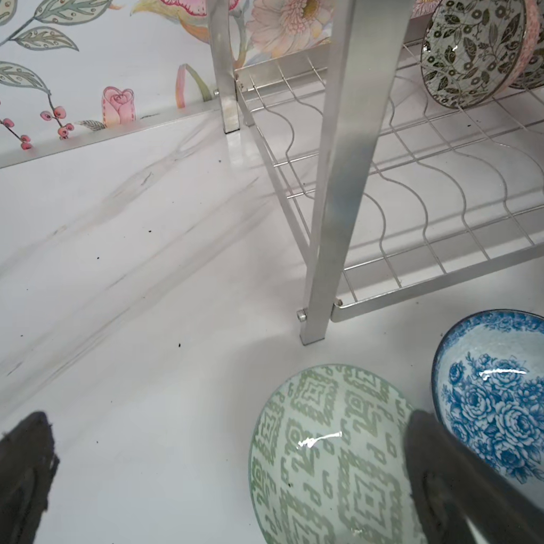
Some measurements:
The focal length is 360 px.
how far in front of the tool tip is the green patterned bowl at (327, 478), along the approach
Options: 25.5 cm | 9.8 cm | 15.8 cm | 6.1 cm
9.8 cm

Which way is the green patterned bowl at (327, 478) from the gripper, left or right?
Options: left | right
right

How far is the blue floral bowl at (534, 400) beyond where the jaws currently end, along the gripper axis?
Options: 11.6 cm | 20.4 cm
11.6 cm

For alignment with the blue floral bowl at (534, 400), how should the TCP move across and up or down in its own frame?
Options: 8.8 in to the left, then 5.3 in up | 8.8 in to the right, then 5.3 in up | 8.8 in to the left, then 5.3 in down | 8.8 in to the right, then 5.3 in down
8.8 in to the right, then 5.3 in down

